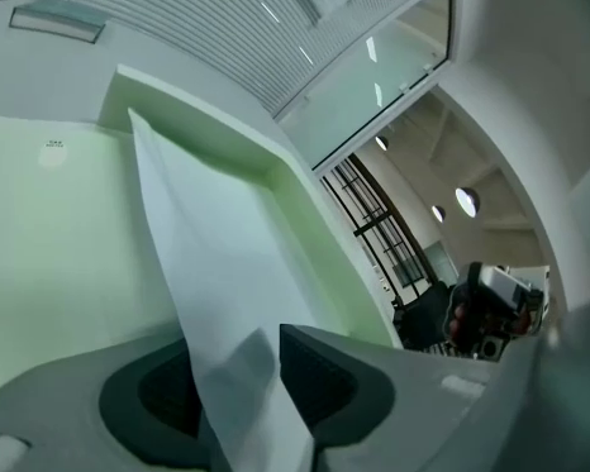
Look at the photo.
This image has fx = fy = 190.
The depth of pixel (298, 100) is 38.8 inches.
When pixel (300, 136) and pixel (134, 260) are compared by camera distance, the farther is pixel (300, 136).
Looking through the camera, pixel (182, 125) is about 5.5 inches away.
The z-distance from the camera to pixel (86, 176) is 3.1 inches.
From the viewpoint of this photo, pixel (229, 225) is 6.1 inches away.
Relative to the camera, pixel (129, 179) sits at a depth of 4.2 inches.
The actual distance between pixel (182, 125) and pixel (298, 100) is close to 43.2 inches.
